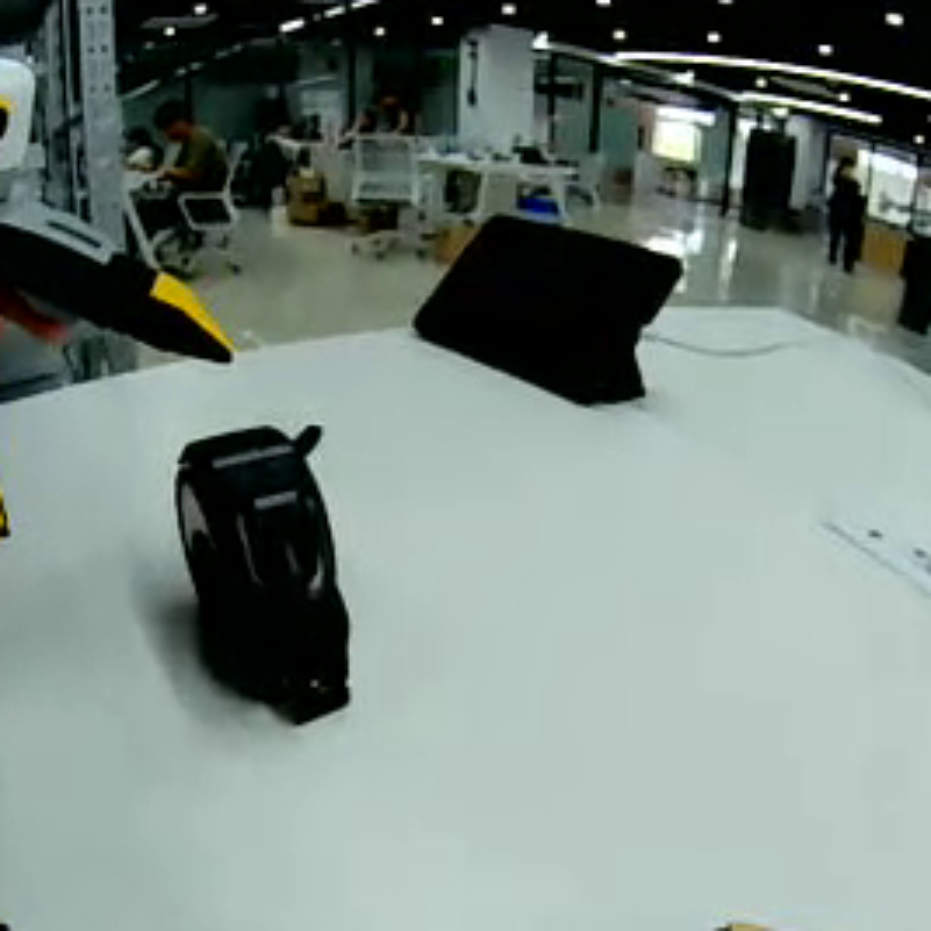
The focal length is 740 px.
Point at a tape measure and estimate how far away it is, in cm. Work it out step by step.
Position in the image: (266, 573)
Edge pixels: (240, 430), (284, 716)
Apparent span = sqrt((284 - 240)^2 + (716 - 430)^2) = 289 px
True span ≈ 10.8 cm
Depth = focal length * true span / apparent span = 740 * 10.8 / 289 = 27.7 cm
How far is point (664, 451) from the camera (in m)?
0.477
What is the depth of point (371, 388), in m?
0.554
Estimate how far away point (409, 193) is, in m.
4.685
